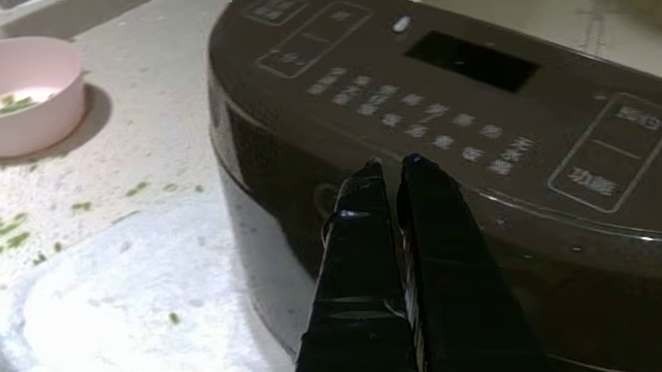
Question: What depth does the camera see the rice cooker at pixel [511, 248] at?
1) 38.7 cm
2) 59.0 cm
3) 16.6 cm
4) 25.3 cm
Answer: 3) 16.6 cm

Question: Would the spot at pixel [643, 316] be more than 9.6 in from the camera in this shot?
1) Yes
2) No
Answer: 2) No

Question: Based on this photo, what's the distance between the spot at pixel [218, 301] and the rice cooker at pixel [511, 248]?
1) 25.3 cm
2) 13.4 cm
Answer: 1) 25.3 cm

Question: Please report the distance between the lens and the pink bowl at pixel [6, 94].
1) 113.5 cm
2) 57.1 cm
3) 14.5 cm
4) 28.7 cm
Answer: 2) 57.1 cm

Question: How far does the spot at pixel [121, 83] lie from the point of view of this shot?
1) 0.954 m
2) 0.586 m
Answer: 2) 0.586 m

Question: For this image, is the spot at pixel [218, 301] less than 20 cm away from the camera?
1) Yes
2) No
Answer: 2) No

